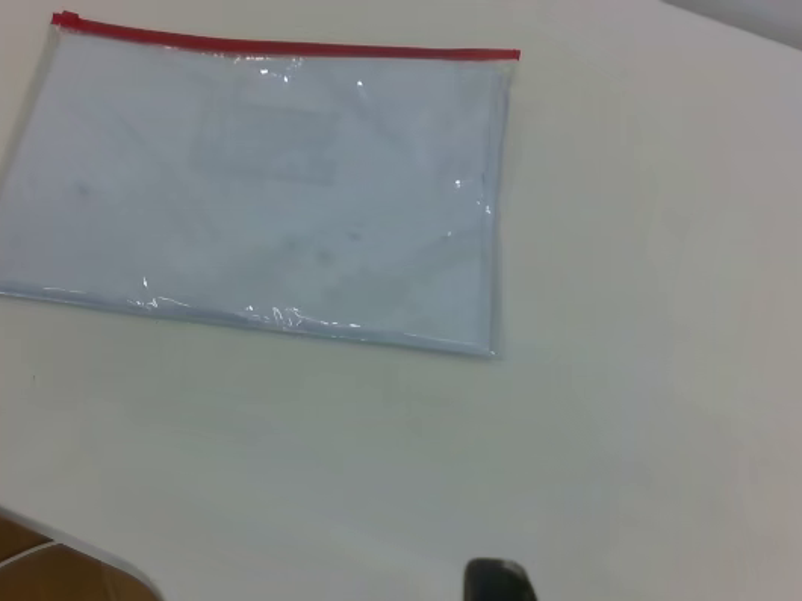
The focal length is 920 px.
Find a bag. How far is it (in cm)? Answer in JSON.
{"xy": [261, 188], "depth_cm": 58.9}
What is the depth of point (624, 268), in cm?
57.5
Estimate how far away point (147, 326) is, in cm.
53.4
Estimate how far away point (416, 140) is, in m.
0.617
